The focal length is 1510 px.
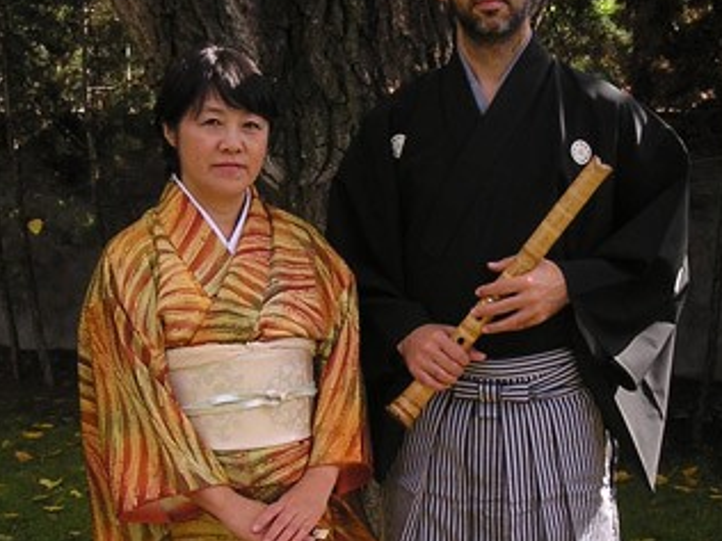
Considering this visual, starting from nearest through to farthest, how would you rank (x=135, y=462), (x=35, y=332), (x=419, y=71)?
(x=135, y=462) < (x=419, y=71) < (x=35, y=332)

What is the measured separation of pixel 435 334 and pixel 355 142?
1.95 ft

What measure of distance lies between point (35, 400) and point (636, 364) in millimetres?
6340

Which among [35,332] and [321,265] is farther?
[35,332]

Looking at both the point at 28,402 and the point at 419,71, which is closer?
the point at 419,71

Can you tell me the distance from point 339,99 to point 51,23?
16.1 ft

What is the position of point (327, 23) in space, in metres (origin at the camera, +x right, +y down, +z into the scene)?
(-0.10, -0.77, 4.78)

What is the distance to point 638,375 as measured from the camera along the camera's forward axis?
11.3 ft

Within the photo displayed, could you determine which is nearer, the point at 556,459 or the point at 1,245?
the point at 556,459

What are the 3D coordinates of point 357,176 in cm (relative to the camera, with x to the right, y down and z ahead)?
(-1, -22, 363)

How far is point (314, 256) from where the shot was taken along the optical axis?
3445 mm

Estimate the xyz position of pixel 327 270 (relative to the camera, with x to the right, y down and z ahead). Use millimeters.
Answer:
(-75, 1, 3454)

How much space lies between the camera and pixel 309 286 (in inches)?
134

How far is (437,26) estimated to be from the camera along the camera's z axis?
4892 millimetres

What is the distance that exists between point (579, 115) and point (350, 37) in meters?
1.44

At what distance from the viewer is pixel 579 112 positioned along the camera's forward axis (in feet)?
11.5

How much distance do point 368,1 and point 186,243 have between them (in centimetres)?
169

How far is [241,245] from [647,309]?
0.94m

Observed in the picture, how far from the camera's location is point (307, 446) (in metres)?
3.38

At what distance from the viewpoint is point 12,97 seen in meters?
9.36

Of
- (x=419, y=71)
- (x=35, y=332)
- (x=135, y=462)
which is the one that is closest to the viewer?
(x=135, y=462)

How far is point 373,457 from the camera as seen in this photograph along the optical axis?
3545 millimetres

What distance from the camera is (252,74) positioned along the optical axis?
3.32 meters
